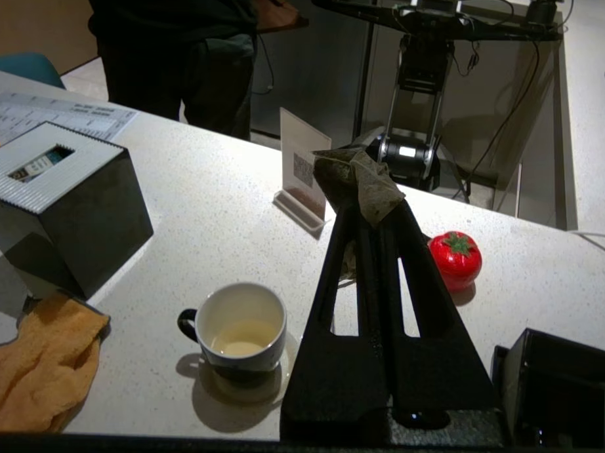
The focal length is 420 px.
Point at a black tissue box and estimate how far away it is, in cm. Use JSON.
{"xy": [49, 193], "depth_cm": 45.5}
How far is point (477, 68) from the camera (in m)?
1.494
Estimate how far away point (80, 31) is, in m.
2.360
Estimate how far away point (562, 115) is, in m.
0.962
